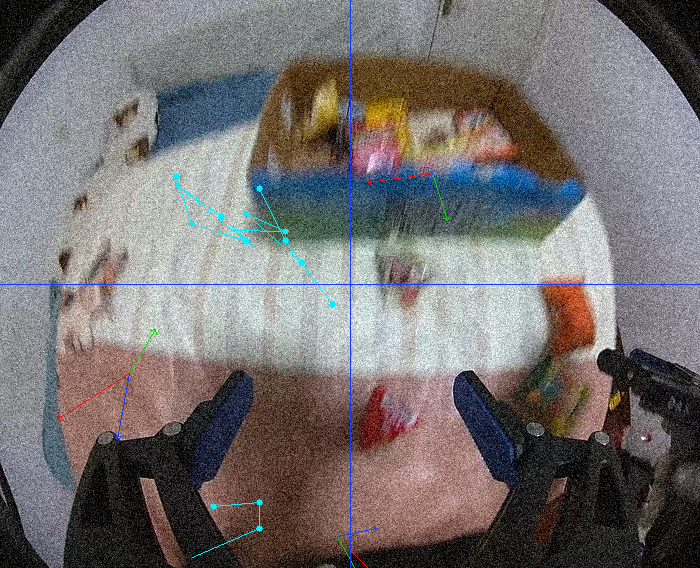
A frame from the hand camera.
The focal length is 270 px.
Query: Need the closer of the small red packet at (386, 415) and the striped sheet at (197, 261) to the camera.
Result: Looks like the small red packet.
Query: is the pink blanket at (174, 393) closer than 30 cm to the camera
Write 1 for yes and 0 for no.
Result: 1
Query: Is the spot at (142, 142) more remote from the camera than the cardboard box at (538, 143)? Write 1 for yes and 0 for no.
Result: 1
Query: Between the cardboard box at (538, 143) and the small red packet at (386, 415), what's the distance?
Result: Looks like 37.2 cm.
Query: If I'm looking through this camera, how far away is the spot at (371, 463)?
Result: Looks like 21.6 cm.
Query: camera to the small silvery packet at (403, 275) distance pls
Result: It's roughly 27.2 cm from the lens.
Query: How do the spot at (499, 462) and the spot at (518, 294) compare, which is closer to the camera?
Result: It's the spot at (499, 462).
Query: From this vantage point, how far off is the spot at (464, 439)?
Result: 21.9 cm.
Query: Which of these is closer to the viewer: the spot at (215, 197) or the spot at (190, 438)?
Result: The nearer one is the spot at (190, 438).
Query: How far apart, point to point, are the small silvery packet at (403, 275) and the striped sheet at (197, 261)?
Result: Roughly 22.3 cm in a straight line.
